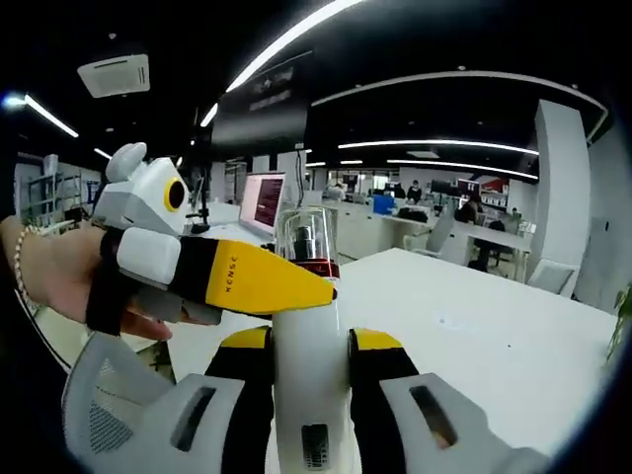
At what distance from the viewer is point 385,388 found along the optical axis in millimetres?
53

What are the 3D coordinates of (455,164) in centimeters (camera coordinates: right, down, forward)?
(409.9, -210.9, 472.1)

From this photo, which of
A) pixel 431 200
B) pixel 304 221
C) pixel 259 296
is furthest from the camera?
pixel 431 200

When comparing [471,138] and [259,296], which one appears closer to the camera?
[259,296]

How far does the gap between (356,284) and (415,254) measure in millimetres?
556

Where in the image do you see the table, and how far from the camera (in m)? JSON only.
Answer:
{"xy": [474, 326], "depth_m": 0.414}

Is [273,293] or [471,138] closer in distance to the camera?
[273,293]

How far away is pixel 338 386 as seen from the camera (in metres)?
0.080

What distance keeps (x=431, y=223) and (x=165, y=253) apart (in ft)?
8.692

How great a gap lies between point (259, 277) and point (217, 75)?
3.327 meters

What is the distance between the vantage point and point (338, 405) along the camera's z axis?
7.5cm

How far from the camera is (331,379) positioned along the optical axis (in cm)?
8.1

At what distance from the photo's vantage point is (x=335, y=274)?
10.9 centimetres

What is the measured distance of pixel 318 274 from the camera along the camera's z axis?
10.7 centimetres

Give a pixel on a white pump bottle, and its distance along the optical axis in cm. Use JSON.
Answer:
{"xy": [307, 380], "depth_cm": 8.0}

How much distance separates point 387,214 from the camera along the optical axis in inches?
107.52

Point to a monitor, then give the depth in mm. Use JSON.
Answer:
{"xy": [268, 197], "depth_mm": 759}

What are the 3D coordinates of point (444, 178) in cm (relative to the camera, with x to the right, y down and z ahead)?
(380.2, -171.8, 499.7)

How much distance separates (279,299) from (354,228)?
2.970 metres

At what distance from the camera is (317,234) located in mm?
119
